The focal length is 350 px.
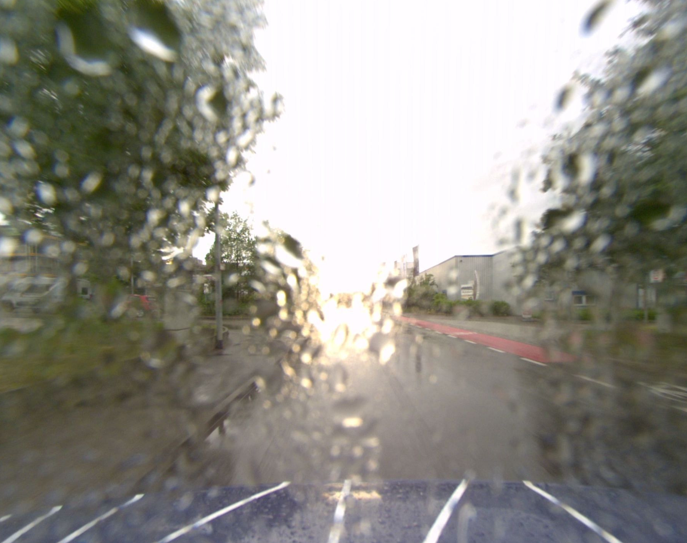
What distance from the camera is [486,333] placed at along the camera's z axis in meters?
14.7

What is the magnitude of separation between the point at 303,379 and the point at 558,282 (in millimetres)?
22842

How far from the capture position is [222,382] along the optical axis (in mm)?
6616

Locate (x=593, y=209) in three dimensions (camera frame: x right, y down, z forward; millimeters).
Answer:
(7116, -1725, 9999)

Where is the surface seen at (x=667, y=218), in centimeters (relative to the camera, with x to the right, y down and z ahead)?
(663, -105, 714)

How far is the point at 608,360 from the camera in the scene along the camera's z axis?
7.69m

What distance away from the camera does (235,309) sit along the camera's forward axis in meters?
28.7

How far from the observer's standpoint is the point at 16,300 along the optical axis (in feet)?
79.1

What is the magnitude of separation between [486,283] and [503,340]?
24709 mm

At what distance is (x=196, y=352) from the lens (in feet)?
28.3

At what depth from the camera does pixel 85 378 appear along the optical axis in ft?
17.2

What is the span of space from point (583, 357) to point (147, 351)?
33.8ft

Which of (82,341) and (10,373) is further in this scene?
(82,341)

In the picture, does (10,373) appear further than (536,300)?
No

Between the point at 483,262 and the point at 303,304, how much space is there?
2150 cm

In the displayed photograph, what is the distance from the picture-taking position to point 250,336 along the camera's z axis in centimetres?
1552

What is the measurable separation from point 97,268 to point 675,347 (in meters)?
15.8

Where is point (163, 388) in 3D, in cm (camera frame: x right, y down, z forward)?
(-320, 209, 608)

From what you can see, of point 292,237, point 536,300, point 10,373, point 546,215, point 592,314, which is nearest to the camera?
point 10,373

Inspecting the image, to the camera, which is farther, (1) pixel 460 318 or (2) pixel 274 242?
(2) pixel 274 242

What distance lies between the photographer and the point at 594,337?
11.0 m

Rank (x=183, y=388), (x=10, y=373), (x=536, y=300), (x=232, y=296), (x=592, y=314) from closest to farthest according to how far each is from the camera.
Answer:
(x=10, y=373)
(x=183, y=388)
(x=592, y=314)
(x=536, y=300)
(x=232, y=296)

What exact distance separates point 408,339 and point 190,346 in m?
7.71
